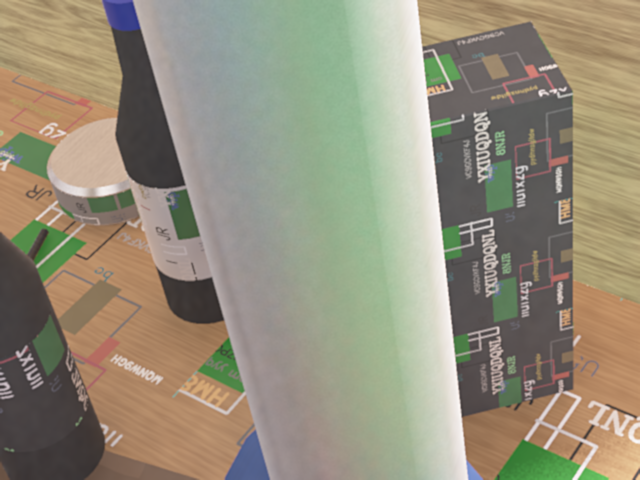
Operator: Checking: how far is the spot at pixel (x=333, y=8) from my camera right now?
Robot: 32.5 cm
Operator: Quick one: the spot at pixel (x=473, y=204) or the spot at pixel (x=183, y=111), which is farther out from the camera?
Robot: the spot at pixel (x=473, y=204)
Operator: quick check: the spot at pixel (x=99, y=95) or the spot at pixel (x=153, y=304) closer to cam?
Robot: the spot at pixel (x=153, y=304)
